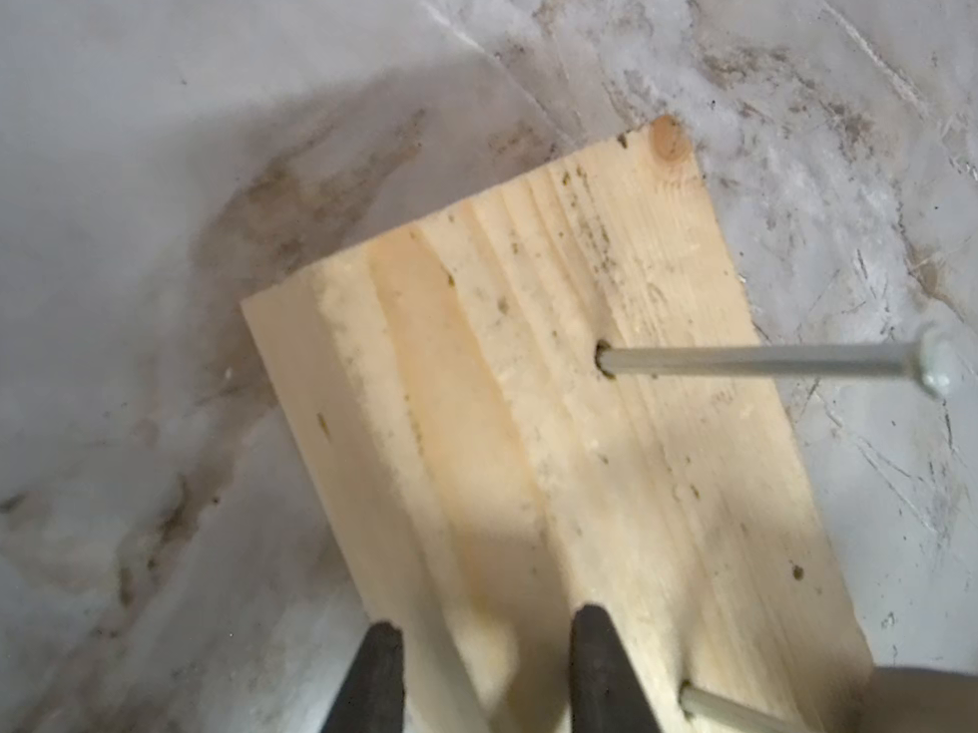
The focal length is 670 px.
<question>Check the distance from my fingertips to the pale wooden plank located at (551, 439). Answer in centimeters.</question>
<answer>3.1 cm</answer>
